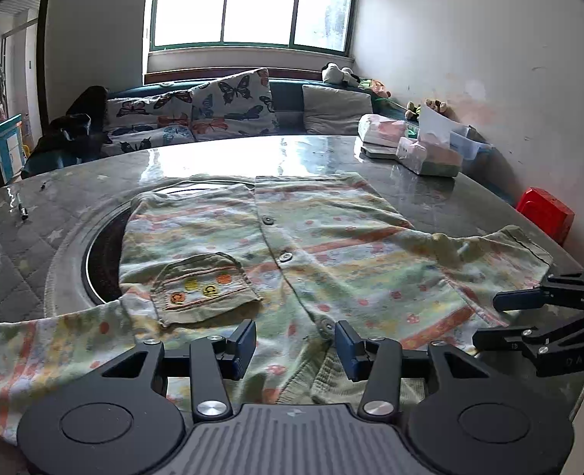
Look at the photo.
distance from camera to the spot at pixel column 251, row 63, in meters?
About 2.317 meters.

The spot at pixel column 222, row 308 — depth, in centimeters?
About 20.7 centimeters.

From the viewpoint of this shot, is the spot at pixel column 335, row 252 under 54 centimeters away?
Yes.

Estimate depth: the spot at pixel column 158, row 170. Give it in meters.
About 0.426 meters.

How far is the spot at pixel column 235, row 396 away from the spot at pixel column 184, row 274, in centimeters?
About 12.3 centimeters.

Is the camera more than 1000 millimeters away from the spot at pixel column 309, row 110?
Yes.

